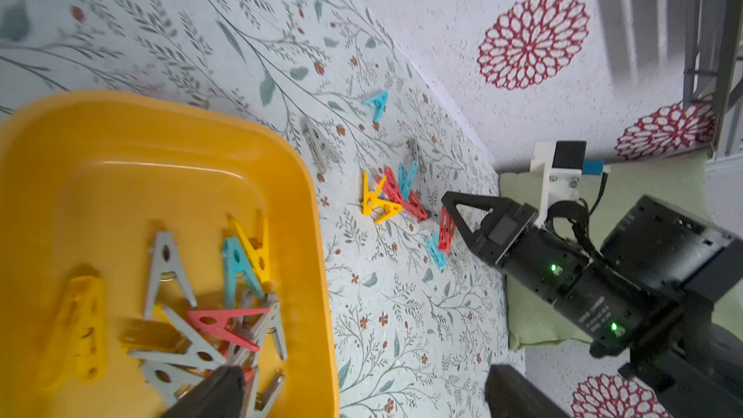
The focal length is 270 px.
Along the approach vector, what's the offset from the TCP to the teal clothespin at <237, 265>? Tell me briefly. 122 mm forward.
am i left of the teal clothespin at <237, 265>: nope
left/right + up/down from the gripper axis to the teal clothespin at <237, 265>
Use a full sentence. It's 108 mm left and 39 mm down in the gripper's frame.
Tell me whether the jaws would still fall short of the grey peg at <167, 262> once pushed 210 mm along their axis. nope
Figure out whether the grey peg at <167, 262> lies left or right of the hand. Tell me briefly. I'm going with left.
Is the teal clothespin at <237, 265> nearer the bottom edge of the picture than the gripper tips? Nope.
